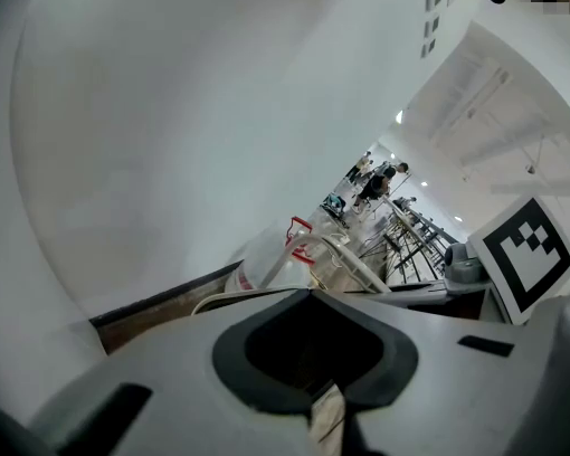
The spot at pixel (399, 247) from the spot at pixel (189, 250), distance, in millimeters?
2304 mm

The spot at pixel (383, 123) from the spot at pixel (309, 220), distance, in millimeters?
1469 mm

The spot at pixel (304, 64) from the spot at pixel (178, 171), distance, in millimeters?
307 mm

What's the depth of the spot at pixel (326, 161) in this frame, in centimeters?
Roughly 65.0 cm from the viewpoint.

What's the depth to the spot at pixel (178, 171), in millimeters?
It's 274 mm away.

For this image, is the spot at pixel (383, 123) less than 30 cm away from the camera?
No.

